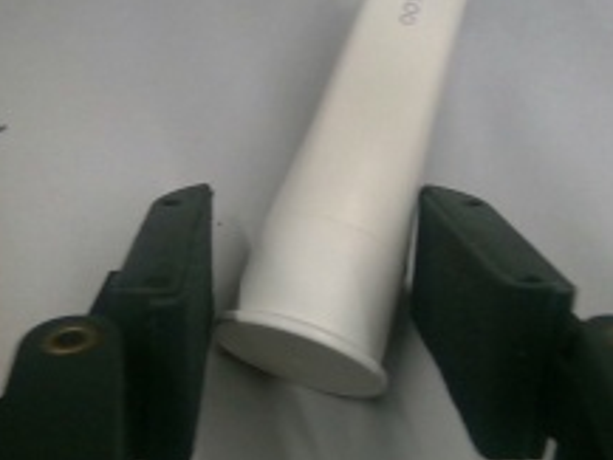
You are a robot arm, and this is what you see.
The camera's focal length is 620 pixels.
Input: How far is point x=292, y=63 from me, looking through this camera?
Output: 13.3 cm
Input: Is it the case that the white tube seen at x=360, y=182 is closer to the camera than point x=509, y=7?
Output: yes
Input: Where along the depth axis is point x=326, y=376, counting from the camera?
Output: 9.7 cm
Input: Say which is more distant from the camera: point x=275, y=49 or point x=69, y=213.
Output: point x=275, y=49
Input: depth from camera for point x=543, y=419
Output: 7.4 cm
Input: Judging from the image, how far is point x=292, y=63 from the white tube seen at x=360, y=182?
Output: 4.7 cm
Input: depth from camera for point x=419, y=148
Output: 10.5 cm
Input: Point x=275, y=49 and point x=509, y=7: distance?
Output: 5.7 cm
